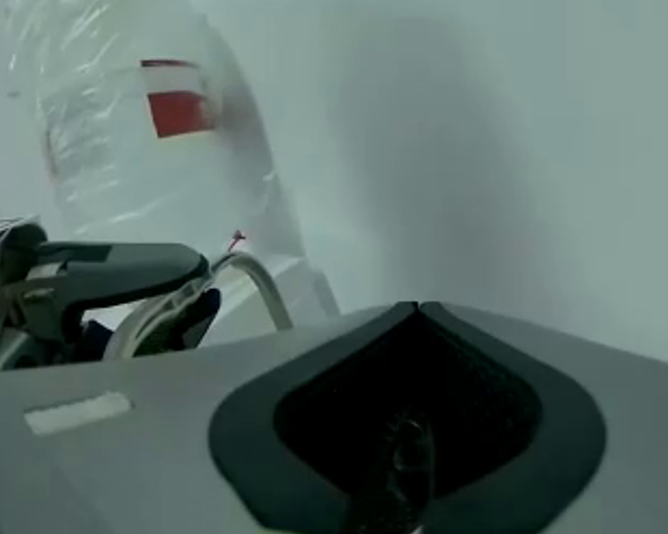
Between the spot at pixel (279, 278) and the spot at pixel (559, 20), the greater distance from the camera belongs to the spot at pixel (279, 278).
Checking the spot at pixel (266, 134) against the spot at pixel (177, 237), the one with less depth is the spot at pixel (177, 237).
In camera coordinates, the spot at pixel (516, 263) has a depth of 16.1 inches.
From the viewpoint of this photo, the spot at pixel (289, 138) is 18.5 inches away.
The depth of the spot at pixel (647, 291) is 13.5 inches.
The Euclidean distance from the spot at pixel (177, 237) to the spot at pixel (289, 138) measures 8.1 inches.
